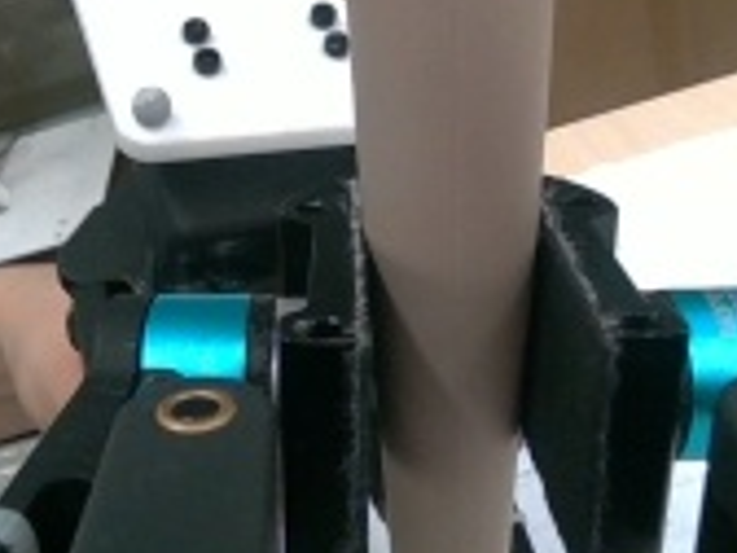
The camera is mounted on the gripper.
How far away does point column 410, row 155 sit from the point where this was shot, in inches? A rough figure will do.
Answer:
Close to 3in.
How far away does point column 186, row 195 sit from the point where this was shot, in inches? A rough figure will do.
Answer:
Close to 6in.
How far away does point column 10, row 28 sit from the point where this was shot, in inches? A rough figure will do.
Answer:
Close to 101in.
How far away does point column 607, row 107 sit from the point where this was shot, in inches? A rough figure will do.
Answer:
Close to 77in.
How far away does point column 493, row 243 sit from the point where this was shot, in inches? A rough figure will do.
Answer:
Close to 3in.
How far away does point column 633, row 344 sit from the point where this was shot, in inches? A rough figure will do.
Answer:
Close to 3in.
